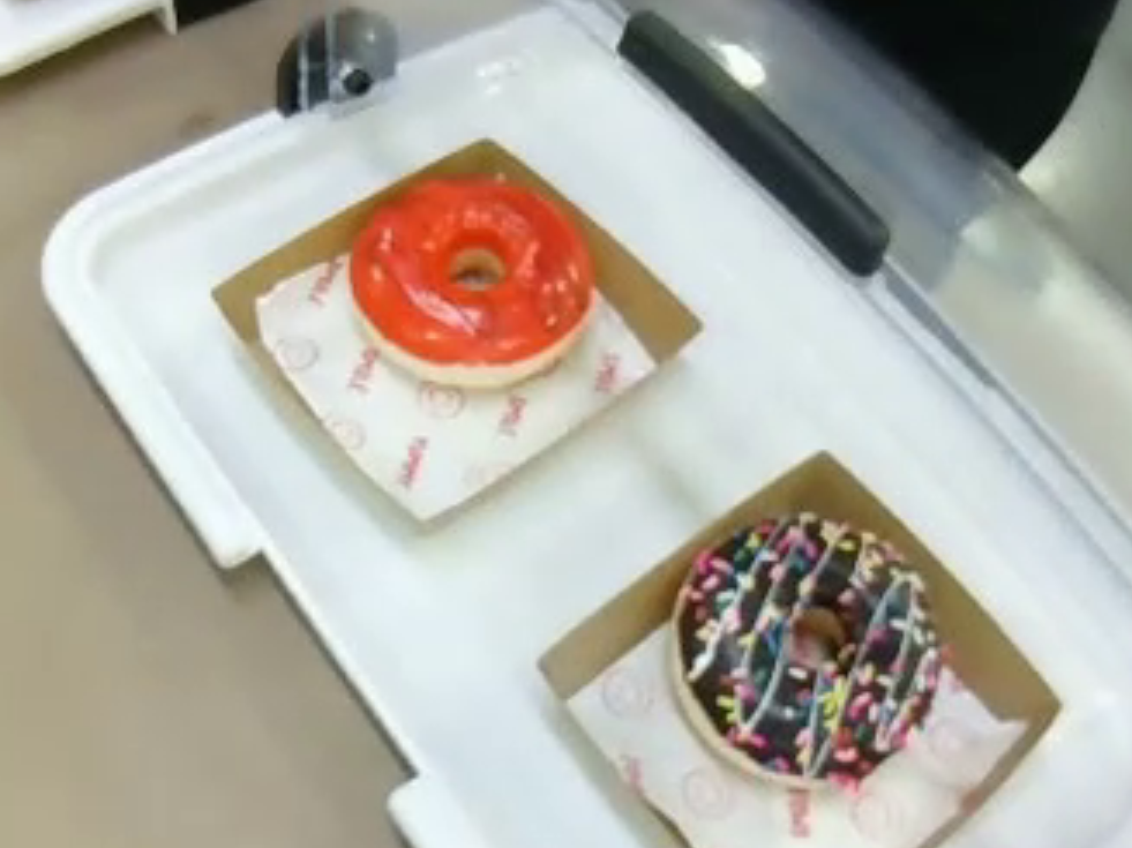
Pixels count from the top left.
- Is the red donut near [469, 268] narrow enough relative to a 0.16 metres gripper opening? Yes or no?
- yes
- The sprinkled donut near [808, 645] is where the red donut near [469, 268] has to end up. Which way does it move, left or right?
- right
